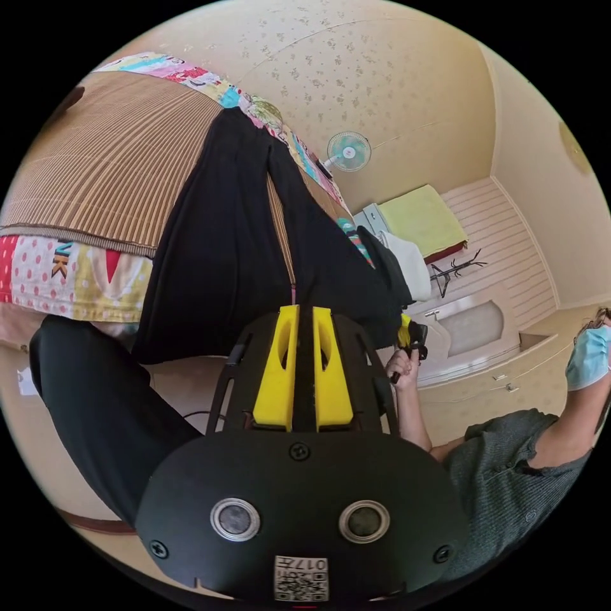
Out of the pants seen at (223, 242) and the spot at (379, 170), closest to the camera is the pants seen at (223, 242).
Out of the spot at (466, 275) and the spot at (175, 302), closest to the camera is the spot at (175, 302).
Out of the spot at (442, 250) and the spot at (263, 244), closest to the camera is the spot at (263, 244).
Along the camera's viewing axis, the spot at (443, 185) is 2.22 m out.
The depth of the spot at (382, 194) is 2.49 m.
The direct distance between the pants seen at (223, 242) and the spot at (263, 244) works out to 0.13 m.
